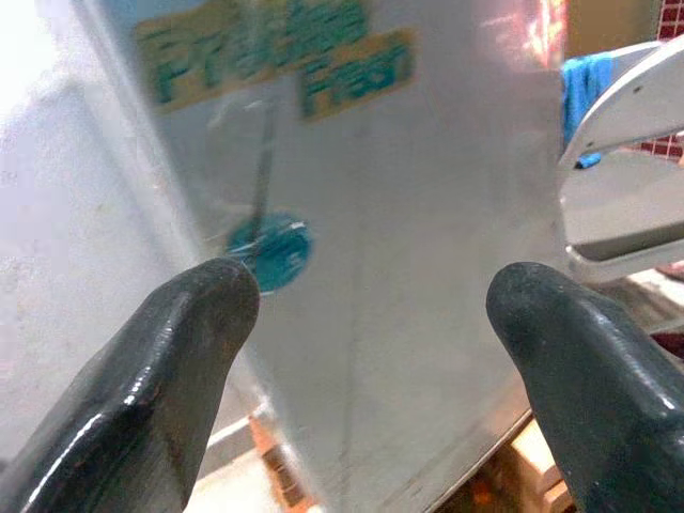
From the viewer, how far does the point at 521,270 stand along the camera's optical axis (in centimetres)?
9.3

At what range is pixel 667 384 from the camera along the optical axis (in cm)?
5.8

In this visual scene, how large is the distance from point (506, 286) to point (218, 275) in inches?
2.42

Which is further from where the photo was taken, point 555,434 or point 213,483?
point 213,483

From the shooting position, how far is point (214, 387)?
0.081 metres

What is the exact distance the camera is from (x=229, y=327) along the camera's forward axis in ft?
0.288

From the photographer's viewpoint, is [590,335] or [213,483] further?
[213,483]

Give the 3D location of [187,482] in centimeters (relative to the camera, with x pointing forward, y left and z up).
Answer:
(7.2, 2.6, -3.8)

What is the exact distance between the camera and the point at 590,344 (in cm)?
6.8

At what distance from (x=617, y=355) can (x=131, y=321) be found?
0.078m

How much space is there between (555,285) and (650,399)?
0.027 m

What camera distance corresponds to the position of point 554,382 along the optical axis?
0.261 feet

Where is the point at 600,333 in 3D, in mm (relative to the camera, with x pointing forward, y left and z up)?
(67, -40, -12)

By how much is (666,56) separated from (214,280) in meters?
0.680

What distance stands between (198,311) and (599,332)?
6.4 centimetres

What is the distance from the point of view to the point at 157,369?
0.061 meters

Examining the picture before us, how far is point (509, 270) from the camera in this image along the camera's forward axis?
98mm

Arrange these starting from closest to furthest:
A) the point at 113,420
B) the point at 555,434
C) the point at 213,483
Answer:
the point at 113,420
the point at 555,434
the point at 213,483

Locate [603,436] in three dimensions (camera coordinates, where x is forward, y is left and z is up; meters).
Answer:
(0.065, -0.039, -0.027)

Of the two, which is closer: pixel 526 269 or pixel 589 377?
pixel 589 377

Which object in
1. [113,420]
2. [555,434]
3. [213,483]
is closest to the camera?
[113,420]

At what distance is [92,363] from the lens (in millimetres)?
66
